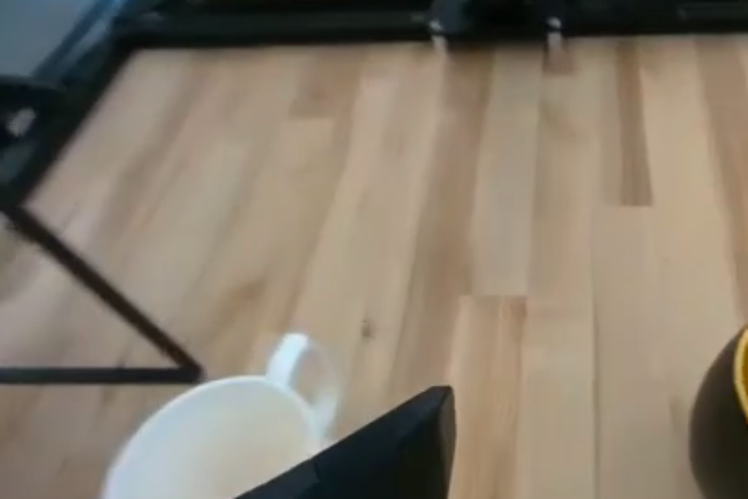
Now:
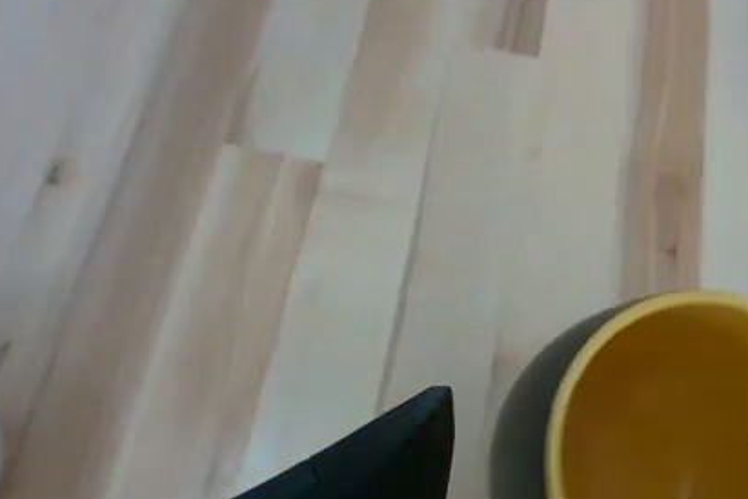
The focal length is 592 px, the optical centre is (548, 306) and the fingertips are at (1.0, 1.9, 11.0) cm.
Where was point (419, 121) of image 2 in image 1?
[581, 259]
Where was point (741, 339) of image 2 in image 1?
out of view
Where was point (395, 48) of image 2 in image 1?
[556, 217]
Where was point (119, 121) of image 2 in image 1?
[396, 292]
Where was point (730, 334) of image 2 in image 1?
out of view
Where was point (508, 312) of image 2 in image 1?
[670, 369]
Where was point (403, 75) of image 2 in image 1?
[564, 233]
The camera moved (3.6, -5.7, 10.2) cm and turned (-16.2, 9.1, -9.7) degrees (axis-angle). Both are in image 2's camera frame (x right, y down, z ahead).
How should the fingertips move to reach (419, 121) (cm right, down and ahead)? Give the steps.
In image 1: (581, 259)
Lens distortion: small
Without the rotation = (581, 259) rotated by (16.2, -9.1, 9.7) degrees = (509, 81)
Shift in x = 509 - 419 = 90 px
Pixels from centre = 509 - 548 = -39 px
Depth = (focal length * move right - pixels from centre * move ahead) / shift = (592 * 3.6 - (-39) * 10.2) / 90 = (2131.2 - (-397.8)) / 90 = 2529 / 90 = 28.1 cm
Right of the camera = (x - centre x) * depth / focal length = (419 - 548) * 28.1 / 592 = -6.1 cm
Down from the camera = (y - centre y) * depth / focal length = (121 - 306) * 28.1 / 592 = -8.8 cm
Offset = (right, down, depth) - fingertips = (-6.1, -8.8, 28.1) - (1.0, 1.9, 11.0) = (-7.1, -10.7, 17.1) cm
Between the fingers? no
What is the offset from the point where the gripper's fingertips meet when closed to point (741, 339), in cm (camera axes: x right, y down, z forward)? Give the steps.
In image 1: out of view, so can't triangulate
Depth by eye ≈ 16.3 cm
Right of the camera = (x - centre x) * depth / focal length = (741 - 548) * 16.3 / 592 = 5.3 cm
Down from the camera = (y - centre y) * depth / focal length = (339 - 306) * 16.3 / 592 = 0.9 cm
Offset = (right, down, depth) - fingertips = (5.3, 0.9, 16.3) - (1.0, 1.9, 11.0) = (4.3, -1.0, 5.3) cm
Between the fingers? no
